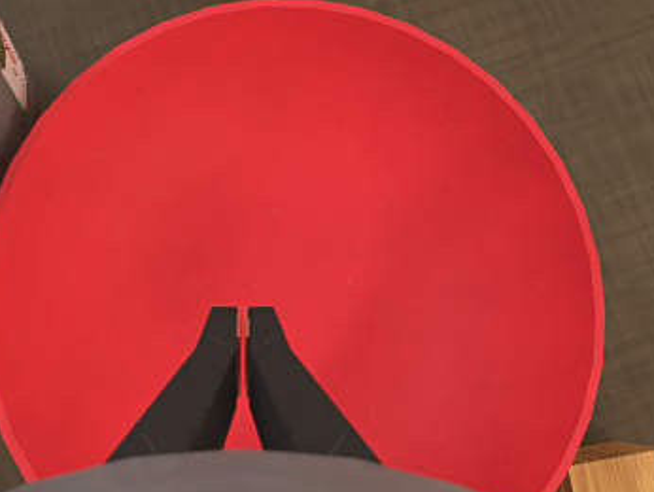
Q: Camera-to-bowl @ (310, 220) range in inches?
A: 11
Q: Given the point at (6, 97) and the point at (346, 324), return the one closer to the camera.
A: point at (6, 97)
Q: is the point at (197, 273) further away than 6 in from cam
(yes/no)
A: Yes
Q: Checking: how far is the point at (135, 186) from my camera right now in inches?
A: 10
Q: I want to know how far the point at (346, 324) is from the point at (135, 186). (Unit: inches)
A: 4
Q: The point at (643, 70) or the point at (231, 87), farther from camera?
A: point at (643, 70)
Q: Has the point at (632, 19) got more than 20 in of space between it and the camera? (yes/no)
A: No
